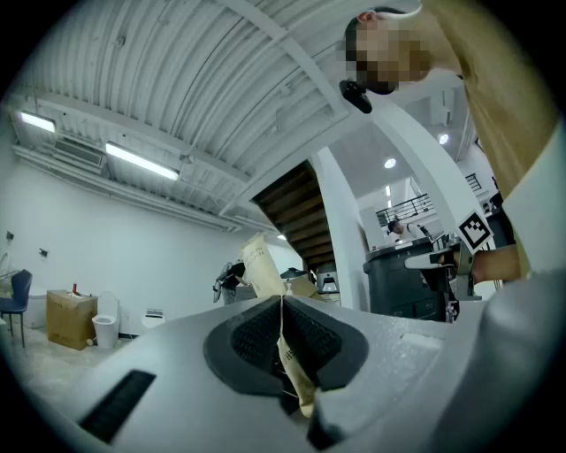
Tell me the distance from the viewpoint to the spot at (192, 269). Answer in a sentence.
The spot at (192, 269) is at a depth of 2.49 m.
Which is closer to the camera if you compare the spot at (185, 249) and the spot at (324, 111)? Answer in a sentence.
Depth-wise, of the spot at (185, 249) and the spot at (324, 111), the nearer is the spot at (324, 111).
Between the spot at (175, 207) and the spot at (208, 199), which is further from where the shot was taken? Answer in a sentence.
Seen from the camera, of the spot at (208, 199) and the spot at (175, 207) the further one is the spot at (208, 199).
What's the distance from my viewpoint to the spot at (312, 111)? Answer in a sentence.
The distance from the camera to the spot at (312, 111) is 1.32 m.
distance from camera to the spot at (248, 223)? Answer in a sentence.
Along the camera's viewing axis, the spot at (248, 223) is 3.29 m out.
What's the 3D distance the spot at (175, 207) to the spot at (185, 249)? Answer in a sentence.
Measured point to point, the spot at (175, 207) and the spot at (185, 249) are 0.92 m apart.
